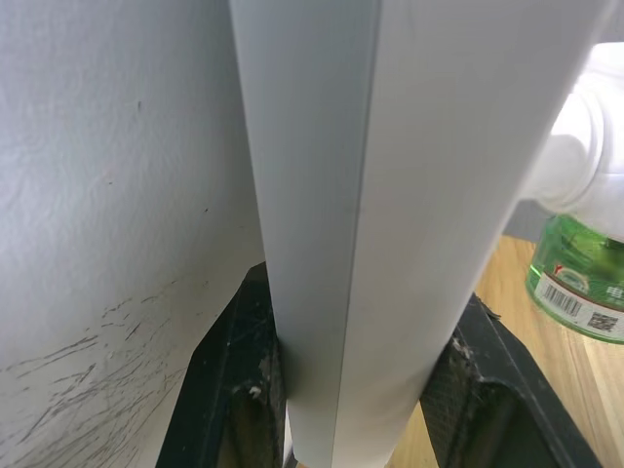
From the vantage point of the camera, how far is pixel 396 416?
0.08m

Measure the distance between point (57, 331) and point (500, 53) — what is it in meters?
0.08

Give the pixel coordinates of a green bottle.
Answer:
(575,278)

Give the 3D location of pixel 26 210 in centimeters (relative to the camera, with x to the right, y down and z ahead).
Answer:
(-4.3, -0.3, 5.7)

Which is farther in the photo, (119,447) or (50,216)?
(119,447)

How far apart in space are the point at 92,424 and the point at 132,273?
36mm

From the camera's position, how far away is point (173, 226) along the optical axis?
0.08m

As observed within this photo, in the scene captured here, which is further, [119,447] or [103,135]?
[119,447]

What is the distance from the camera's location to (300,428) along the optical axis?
0.282ft

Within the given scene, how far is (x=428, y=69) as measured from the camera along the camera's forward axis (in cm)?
3.8

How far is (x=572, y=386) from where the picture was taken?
34.9 centimetres

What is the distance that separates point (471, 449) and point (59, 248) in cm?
7.6

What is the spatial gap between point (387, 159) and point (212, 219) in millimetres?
52

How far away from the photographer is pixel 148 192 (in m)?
0.07

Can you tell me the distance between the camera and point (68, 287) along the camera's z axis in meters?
0.07

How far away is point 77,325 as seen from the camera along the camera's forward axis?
0.230 ft

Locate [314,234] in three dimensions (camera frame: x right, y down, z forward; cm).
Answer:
(0.0, 0.0, 5.2)
